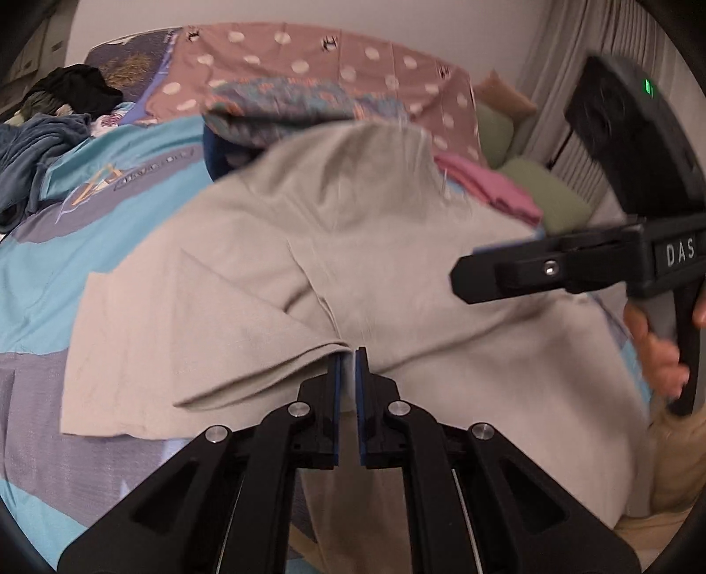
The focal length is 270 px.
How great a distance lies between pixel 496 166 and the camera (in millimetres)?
1266

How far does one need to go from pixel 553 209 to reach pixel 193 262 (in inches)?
51.73

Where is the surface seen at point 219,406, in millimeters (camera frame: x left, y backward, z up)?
(66, -121, -63)

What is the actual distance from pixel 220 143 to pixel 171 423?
225 millimetres

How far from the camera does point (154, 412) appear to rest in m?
0.108

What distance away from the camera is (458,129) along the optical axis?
109.1 cm

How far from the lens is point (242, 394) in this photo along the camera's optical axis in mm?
125

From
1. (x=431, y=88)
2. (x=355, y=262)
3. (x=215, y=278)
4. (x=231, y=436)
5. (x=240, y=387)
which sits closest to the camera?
(x=231, y=436)

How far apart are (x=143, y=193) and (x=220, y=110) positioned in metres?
0.262

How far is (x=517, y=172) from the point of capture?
1.110 m

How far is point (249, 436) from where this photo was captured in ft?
0.227

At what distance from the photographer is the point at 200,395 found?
11.7cm

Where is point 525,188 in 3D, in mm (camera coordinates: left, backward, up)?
(-854, -1041, 468)

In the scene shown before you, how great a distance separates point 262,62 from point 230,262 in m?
1.114

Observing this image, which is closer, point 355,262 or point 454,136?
point 355,262

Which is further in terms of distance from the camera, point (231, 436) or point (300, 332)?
point (300, 332)

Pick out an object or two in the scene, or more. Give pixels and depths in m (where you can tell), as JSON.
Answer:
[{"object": "plain white wall", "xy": [308, 13]}, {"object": "shirt", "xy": [353, 247], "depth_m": 0.227}]

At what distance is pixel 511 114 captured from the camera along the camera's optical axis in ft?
3.609
